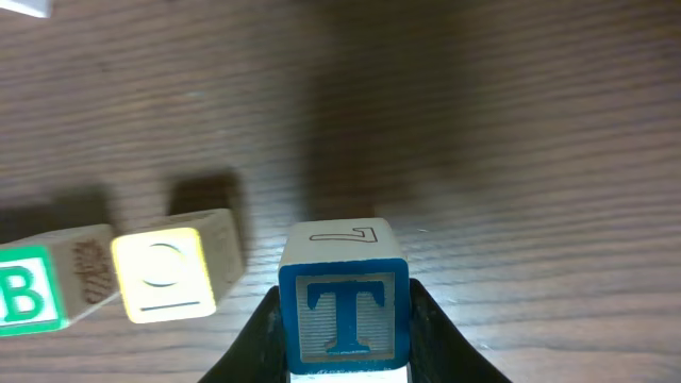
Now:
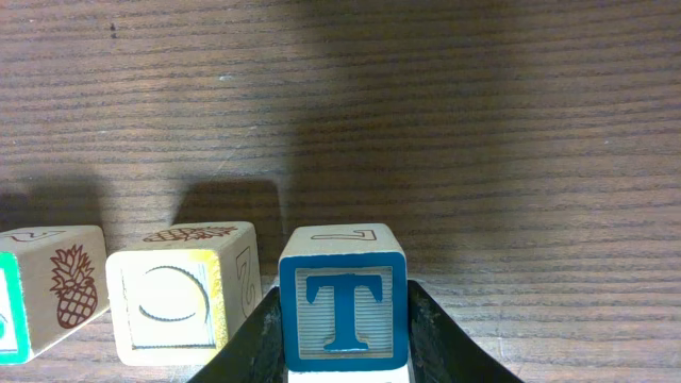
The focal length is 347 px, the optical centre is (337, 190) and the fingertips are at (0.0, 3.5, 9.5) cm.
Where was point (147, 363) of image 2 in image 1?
[153, 320]
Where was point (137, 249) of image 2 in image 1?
[135, 233]
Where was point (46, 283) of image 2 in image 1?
[71, 268]
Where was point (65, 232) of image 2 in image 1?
[82, 230]
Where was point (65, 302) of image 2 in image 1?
[88, 284]
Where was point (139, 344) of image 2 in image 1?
[146, 306]
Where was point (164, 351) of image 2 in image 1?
[164, 310]
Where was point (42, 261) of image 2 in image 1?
[66, 252]
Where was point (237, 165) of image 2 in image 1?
[213, 163]
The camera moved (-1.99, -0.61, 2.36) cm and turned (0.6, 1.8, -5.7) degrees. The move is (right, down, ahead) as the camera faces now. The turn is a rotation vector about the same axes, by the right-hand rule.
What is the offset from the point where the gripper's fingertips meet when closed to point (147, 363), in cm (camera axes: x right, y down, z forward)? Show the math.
In image 1: (153, 320)
Lens distortion: small
Without the rotation = (153, 320) rotated by (-0.6, -1.8, 5.7) degrees = (126, 307)
Parallax in y = 307 − 363 = -56 px
Pixels from centre = 307 − 190 = 117 px
Depth = (focal length × move down − pixels from centre × move ahead) / parallax = (347 × (-0.61) − 117 × 2.36) / (-56) = (-211.67 − 276.12) / (-56) = -487.79 / (-56) = 8.7 cm
Right of the camera = (x − centre x) × depth / focal length = (147 − 337) × 8.7 / 347 = -4.8 cm
Down from the camera = (y − centre y) × depth / focal length = (363 − 190) × 8.7 / 347 = 4.3 cm
Offset = (right, down, depth) − fingertips = (-4.8, 4.3, 8.7) − (0.0, 3.5, 9.5) = (-4.8, 0.8, -0.8) cm
Between the fingers? maybe
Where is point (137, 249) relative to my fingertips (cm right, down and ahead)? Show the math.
In image 1: (135, 233)
Lens distortion: small
Without the rotation = (135, 233) rotated by (-0.6, -1.8, 5.7) degrees = (116, 216)
Parallax in y = 216 − 249 = -33 px
Pixels from centre = 216 − 190 = 26 px
Depth = (focal length × move down − pixels from centre × move ahead) / parallax = (347 × (-0.61) − 26 × 2.36) / (-33) = (-211.67 − 61.36) / (-33) = -273.03 / (-33) = 8.3 cm
Right of the camera = (x − centre x) × depth / focal length = (137 − 337) × 8.3 / 347 = -4.8 cm
Down from the camera = (y − centre y) × depth / focal length = (249 − 190) × 8.3 / 347 = 1.4 cm
Offset = (right, down, depth) − fingertips = (-4.8, 1.4, 8.3) − (0.0, 3.5, 9.5) = (-4.8, -2.1, -1.2) cm
Between the fingers? no
